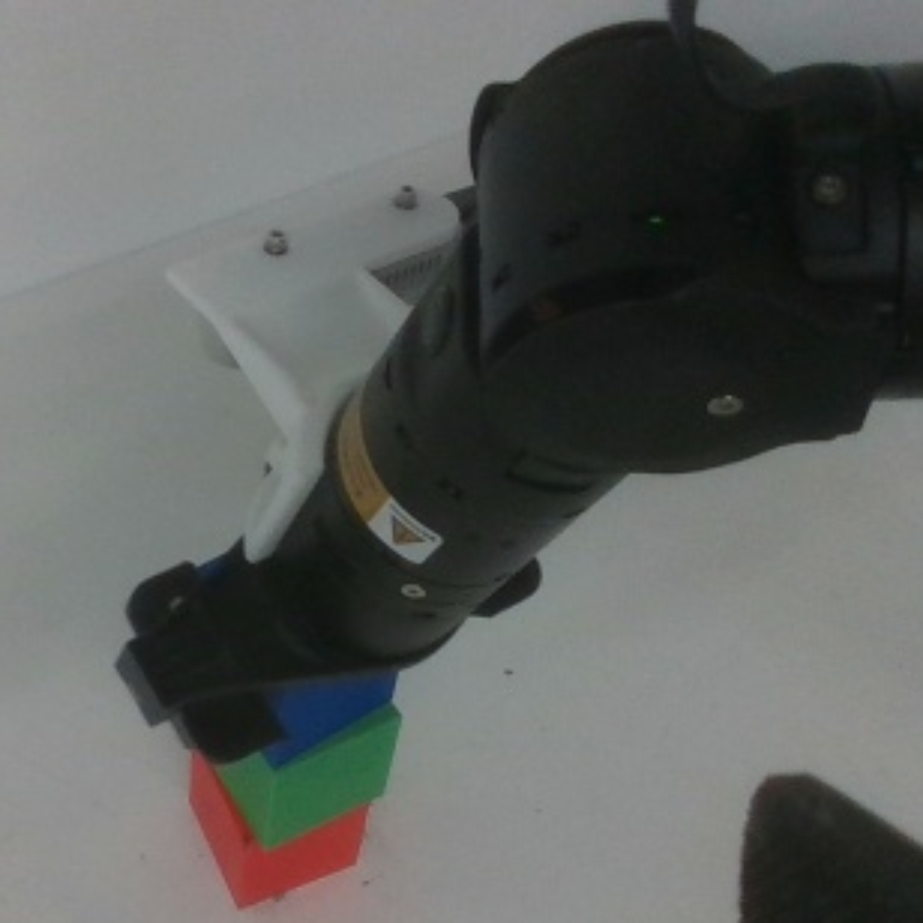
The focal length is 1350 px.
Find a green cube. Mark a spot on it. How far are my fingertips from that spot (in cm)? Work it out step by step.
Where the fingertips would meet: pixel (342, 872), depth ≈ 11.9 cm
Green cube: pixel (295, 795), depth ≈ 45.1 cm
Ahead = object depth - fingertip depth = 45.1 - 11.9 = 33.2 cm
Right of the fingertips ≈ -0.5 cm
Down from the fingertips ≈ 5.5 cm
Total distance = √(ahead² + right² + down²) = √(33.2² + (-0.5)² + 5.5²) = 33.7 cm
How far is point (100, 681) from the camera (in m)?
0.568
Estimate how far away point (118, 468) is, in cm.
64.9
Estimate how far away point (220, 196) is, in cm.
77.9
